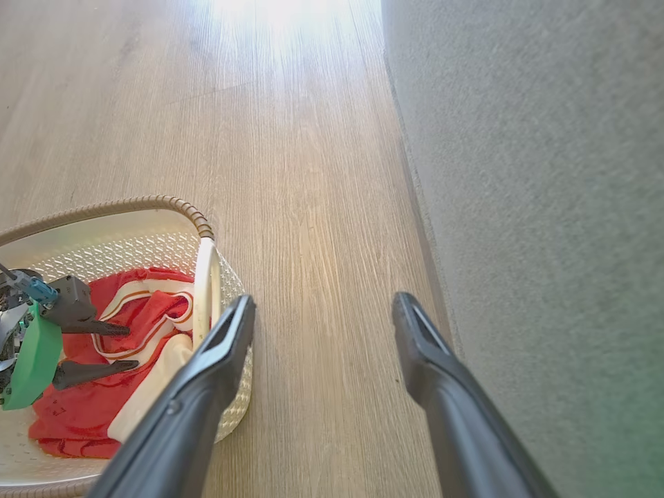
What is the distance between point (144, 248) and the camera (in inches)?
12.90

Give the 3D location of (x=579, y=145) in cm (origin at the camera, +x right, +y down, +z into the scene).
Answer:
(8.3, -3.5, 11.5)

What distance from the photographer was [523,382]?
6.72 inches

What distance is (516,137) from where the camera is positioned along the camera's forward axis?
0.490ft

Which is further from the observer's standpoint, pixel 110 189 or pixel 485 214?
pixel 110 189

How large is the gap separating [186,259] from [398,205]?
0.849 feet

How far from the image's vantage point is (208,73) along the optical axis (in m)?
0.606

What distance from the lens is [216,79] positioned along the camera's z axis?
1.951ft

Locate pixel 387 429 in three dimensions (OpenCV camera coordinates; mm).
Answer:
(54, 175, 333)

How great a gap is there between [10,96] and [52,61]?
0.122 metres

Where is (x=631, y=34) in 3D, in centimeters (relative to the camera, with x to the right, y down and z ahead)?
(8.3, -5.9, 9.3)

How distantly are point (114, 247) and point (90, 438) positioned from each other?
0.626 feet

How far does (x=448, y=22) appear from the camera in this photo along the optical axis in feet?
0.650

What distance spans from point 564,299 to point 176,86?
0.681 meters

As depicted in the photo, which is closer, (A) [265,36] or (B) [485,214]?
(B) [485,214]

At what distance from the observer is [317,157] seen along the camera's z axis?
48.9cm

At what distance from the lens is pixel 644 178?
0.307 feet

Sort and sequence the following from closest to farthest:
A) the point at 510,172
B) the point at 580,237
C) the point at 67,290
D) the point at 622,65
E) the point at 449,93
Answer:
the point at 622,65, the point at 580,237, the point at 510,172, the point at 449,93, the point at 67,290

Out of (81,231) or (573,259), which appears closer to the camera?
(573,259)

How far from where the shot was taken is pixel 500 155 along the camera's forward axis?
6.49 inches

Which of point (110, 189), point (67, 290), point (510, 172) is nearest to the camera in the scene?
point (510, 172)

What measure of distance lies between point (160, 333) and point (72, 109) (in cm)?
56.2

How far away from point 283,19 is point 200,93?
22.2 centimetres
